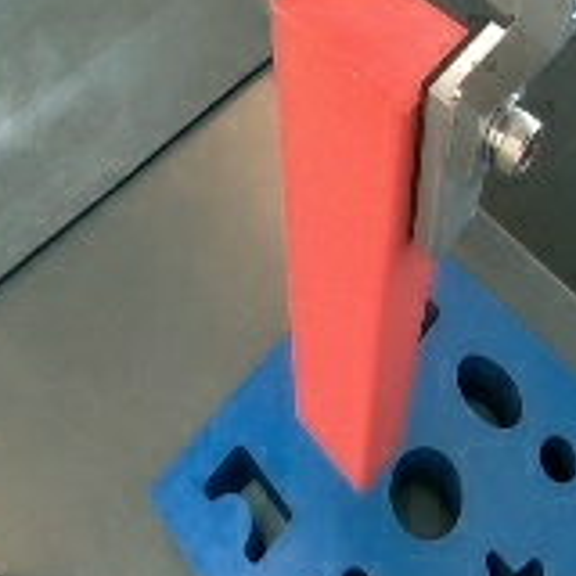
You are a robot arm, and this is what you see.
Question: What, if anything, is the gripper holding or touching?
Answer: A long red block.

Question: Based on this photo, what's the distance between the blue holed board at (437, 552) and the spot at (351, 232)? No need to be exact.
Answer: 219 mm

Question: Give the 3D distance separating the spot at (275, 192) and the spot at (189, 545). No need to be exact.
Answer: 249 mm

Question: How much more remote from the camera is the spot at (127, 250) than the spot at (351, 232)? No need to be exact.
Answer: 351 mm

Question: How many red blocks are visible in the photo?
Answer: There is one red block visible.

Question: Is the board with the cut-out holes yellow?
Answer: No, the board with the cut-out holes is blue.

Question: i need the depth for the blue holed board at (437, 552)
No need to be exact.
Answer: 313 mm

